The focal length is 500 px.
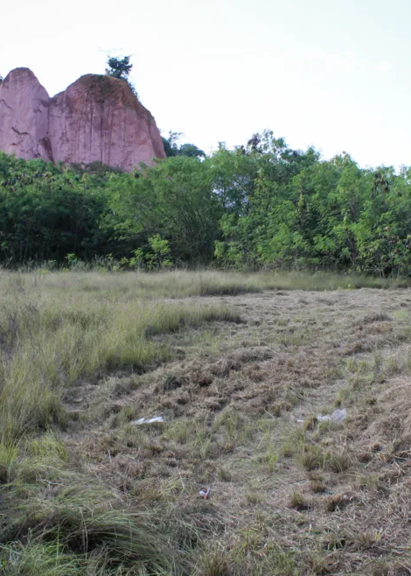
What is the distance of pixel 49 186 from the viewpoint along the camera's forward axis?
742 inches

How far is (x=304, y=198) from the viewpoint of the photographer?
14682 mm

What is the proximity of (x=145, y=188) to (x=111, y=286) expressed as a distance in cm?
789

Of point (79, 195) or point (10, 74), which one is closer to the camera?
point (79, 195)

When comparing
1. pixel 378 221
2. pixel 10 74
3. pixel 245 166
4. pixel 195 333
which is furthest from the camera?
pixel 10 74

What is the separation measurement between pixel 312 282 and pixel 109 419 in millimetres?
8536

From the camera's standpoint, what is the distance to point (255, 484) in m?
2.94

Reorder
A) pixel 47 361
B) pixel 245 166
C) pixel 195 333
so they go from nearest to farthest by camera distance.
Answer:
pixel 47 361 → pixel 195 333 → pixel 245 166

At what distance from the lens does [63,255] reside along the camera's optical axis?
19480 millimetres

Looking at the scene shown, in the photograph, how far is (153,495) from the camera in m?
2.73

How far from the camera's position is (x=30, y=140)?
28155 mm

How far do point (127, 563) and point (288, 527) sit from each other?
0.81 metres

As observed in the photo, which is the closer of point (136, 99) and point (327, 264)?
point (327, 264)

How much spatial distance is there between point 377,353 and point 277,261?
9.09 m

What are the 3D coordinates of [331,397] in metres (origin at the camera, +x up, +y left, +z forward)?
(-0.95, -1.09, 4.31)

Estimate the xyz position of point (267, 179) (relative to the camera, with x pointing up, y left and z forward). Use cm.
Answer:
(349, -198, 1616)

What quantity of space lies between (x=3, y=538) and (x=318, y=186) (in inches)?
525

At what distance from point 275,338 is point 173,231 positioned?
460 inches

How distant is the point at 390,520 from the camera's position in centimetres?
248

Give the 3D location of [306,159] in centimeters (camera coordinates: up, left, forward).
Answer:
(428, -338, 1684)

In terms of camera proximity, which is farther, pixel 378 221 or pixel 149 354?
pixel 378 221

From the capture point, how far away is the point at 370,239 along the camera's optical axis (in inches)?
521

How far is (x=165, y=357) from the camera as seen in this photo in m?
5.47
